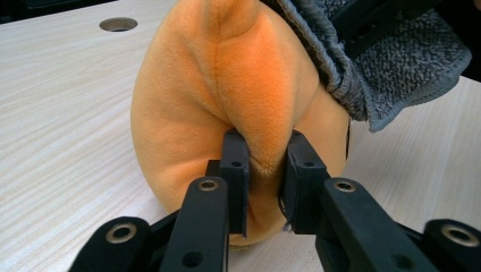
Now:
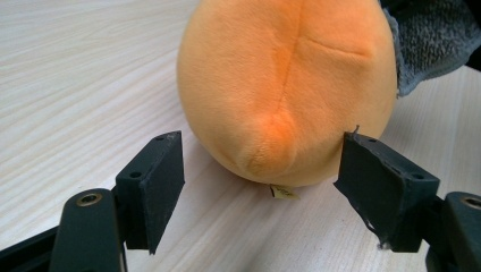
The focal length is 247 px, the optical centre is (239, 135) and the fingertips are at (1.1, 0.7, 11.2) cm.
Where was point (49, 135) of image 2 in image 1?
[34, 167]
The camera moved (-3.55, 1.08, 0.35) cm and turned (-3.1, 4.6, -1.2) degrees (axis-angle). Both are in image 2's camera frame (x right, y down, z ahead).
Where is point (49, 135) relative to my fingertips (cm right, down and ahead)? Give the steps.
Same point in image 1: (34, 167)
Lens distortion: small
Without the rotation = (34, 167) rotated by (3.1, -4.6, 1.2) degrees = (-1, 151)
Disparity in x = -1 - 49 = -50 px
Pixels from centre = -1 - 239 = -240 px
Depth = (focal length * move right - pixels from centre * move ahead) / disparity = (247 * (-3.55) - (-240) * 0.35) / (-50) = (-876.85 - (-84)) / (-50) = -792.85 / (-50) = 15.9 cm
Right of the camera ~ -12.4 cm
Down from the camera ~ 0.0 cm
Offset = (right, down, depth) - fingertips = (-12.4, 0.0, 15.9) - (1.1, 0.7, 11.2) = (-13.5, -0.7, 4.7) cm
Would the fingertips close on that exact spot? no
